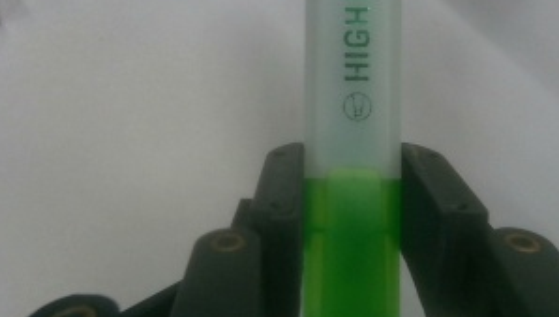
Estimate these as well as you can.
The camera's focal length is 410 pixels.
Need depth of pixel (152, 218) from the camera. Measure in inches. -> 6.3
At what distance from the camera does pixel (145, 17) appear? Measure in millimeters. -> 188
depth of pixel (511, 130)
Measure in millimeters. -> 161
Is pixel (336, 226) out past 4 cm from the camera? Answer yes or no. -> Yes
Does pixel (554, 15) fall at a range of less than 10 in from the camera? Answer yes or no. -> Yes
